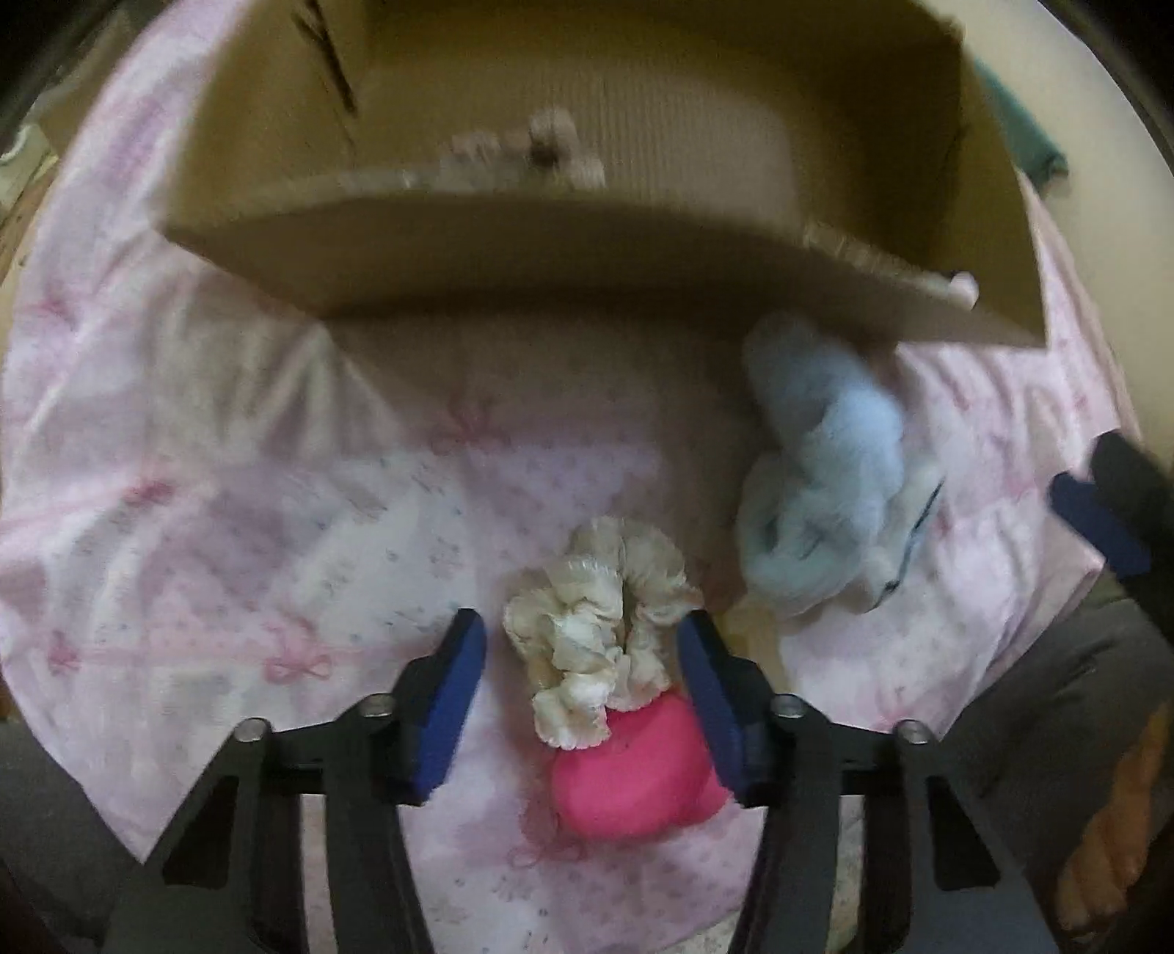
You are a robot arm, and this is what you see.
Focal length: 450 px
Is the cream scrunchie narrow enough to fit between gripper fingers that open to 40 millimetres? Nope.
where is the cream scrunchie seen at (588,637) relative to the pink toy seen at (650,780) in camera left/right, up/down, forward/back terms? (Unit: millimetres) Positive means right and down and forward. -15, -34, 12
